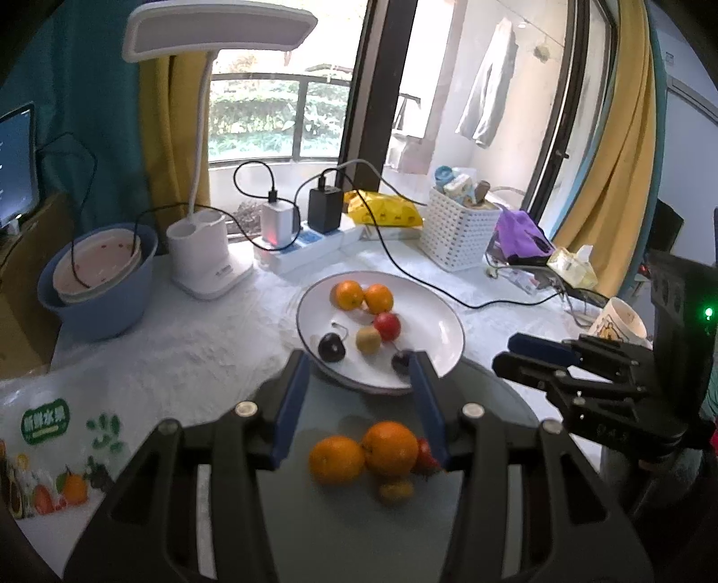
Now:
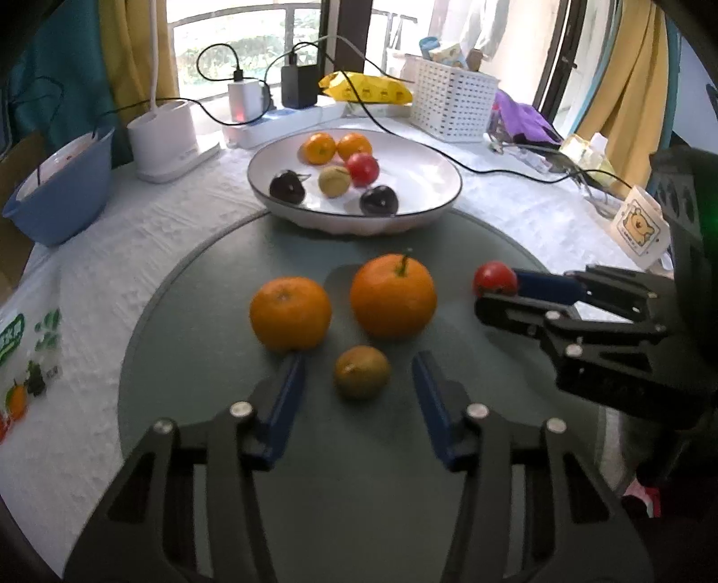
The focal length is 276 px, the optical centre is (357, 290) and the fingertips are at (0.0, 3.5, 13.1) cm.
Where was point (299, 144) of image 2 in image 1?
[331, 286]
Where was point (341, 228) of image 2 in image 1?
[379, 391]
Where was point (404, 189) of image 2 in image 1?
[419, 344]
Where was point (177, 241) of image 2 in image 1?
[233, 378]
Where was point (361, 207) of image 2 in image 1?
[391, 371]
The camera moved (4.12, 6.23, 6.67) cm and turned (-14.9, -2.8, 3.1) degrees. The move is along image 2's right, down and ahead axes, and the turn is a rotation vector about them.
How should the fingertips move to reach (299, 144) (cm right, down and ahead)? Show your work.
Same point in image 1: (331, 286)
Lens distortion: too large to triangulate
Depth by eye ≈ 24.6 cm
Right of the camera ≈ -5.8 cm
Down from the camera ≈ -14.8 cm
From the fingertips = (right, down, depth) - fingertips = (-5.8, -14.8, 24.6) - (0.0, 3.5, 13.1) = (-5.8, -18.3, 11.5) cm
Between the fingers? no
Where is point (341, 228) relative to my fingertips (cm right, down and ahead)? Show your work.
Same point in image 1: (379, 391)
Lens distortion: too large to triangulate
Depth by eye ≈ 16.6 cm
Right of the camera = (x - centre x) × depth / focal length = (341 - 357) × 16.6 / 276 = -1.0 cm
Down from the camera = (y - centre y) × depth / focal length = (228 - 290) × 16.6 / 276 = -3.7 cm
From the fingertips = (right, down, depth) - fingertips = (-1.0, -3.7, 16.6) - (0.0, 3.5, 13.1) = (-1.0, -7.2, 3.5) cm
Between the fingers? no
